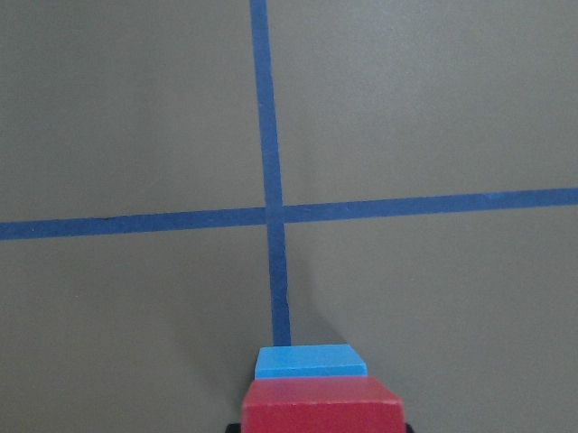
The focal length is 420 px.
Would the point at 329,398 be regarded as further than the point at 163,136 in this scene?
No

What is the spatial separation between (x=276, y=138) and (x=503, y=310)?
0.16 m

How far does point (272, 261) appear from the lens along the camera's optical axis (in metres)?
0.23

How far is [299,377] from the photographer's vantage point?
17.4 cm

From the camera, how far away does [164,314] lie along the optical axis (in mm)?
231

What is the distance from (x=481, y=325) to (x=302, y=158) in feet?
0.45

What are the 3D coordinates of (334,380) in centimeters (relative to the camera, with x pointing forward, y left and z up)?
(16.8, -1.8, -6.5)

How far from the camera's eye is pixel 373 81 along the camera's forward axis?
0.24m

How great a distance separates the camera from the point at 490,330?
0.760 feet

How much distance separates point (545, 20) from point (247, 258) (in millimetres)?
227

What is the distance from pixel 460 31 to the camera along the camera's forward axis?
248 mm

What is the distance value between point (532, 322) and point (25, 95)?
0.32 metres

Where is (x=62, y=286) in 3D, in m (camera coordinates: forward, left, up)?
(0.232, 0.126, -0.038)

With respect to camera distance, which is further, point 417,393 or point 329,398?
point 417,393

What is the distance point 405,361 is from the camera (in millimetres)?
230

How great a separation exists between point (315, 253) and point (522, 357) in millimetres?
127

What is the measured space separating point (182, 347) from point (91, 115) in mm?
143

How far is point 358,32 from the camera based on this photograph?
24.8 cm

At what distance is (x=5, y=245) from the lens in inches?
9.22

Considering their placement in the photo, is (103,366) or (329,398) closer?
(329,398)

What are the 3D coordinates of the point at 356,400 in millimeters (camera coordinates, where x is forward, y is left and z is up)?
(142, -23, -62)
